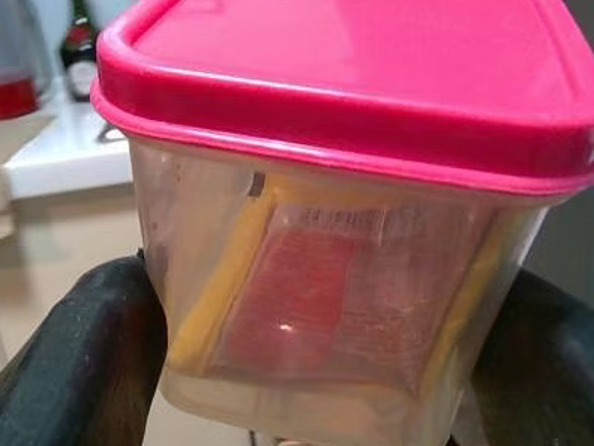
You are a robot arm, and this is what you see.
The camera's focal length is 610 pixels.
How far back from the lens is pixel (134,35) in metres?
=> 0.074
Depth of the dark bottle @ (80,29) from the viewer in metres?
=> 0.964
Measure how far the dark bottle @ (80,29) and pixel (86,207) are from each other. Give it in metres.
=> 0.471
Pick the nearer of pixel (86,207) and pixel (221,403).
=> pixel (221,403)
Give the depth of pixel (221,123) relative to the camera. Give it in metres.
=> 0.067
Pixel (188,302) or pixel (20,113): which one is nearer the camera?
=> pixel (188,302)
